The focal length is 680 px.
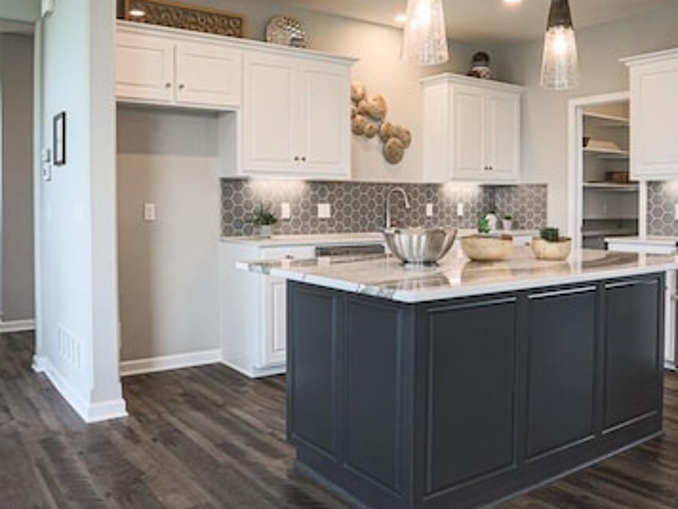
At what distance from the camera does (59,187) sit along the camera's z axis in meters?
4.21

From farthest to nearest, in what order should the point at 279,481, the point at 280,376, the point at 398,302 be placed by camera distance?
the point at 280,376
the point at 279,481
the point at 398,302

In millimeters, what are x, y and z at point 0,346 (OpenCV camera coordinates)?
(-2772, 746, 5615)

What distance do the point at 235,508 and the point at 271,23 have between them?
355 cm

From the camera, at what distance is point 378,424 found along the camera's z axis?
8.31 feet

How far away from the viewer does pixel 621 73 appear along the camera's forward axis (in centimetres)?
554

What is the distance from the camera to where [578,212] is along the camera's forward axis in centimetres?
595

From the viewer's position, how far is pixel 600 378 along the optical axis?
3.07 meters

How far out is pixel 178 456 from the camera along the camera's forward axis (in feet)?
10.4

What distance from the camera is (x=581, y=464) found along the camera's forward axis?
3034 mm

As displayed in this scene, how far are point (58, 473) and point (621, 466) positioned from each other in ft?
8.07

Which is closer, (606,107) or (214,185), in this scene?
(214,185)

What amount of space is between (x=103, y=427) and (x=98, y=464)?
0.51 metres

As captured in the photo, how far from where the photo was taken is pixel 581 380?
2975 millimetres

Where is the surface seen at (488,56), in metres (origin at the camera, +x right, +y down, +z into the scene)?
(1.41, -1.87, 6.38)

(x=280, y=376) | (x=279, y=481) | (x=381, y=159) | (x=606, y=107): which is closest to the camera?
(x=279, y=481)

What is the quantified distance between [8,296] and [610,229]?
5788 millimetres

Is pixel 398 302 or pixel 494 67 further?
pixel 494 67

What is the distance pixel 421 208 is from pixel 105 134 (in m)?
3.13

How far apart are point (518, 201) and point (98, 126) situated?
160 inches

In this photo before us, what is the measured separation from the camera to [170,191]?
4.73 meters

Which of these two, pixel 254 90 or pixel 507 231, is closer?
pixel 254 90

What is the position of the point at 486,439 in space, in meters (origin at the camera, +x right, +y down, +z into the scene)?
(0.55, 0.69, 2.61)
